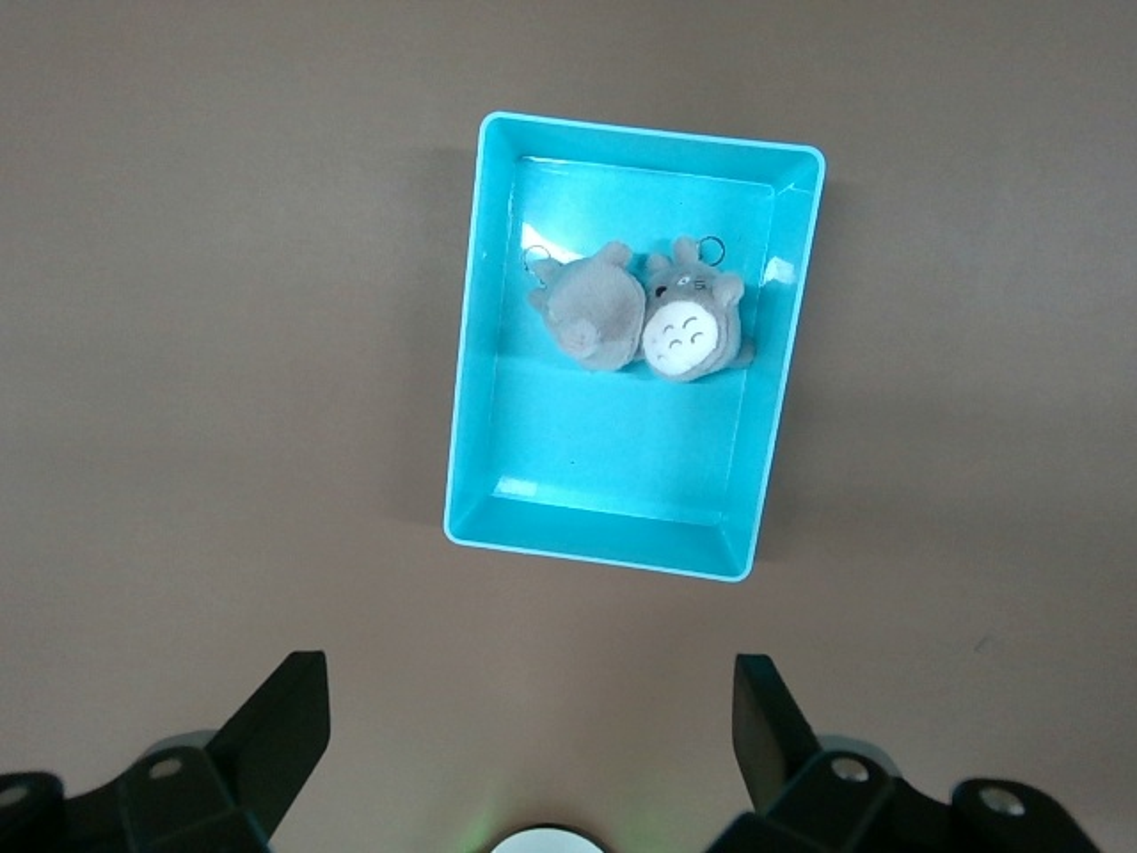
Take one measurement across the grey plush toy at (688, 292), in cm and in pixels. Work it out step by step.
Actual span ≈ 11.6 cm
Edges: (679, 239), (702, 376)
Span in pixels = √((702 − 679)² + (376 − 239)²) = 139 px
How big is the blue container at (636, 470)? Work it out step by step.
Actual span ≈ 32.2 cm
Edges: (607, 562), (654, 132)
Span in pixels = √((654 − 607)² + (562 − 132)²) = 433 px
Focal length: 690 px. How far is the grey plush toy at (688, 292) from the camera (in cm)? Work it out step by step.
Distance from the camera = focal length × actual span ÷ span in pixels = 690 × 11.6 ÷ 139 = 57.6 cm
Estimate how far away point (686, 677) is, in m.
0.66
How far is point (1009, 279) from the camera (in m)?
0.57
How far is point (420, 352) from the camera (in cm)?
61.5
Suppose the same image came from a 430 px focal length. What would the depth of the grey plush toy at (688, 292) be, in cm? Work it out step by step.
Distance from the camera = focal length × actual span ÷ span in pixels = 430 × 11.6 ÷ 139 = 35.9 cm
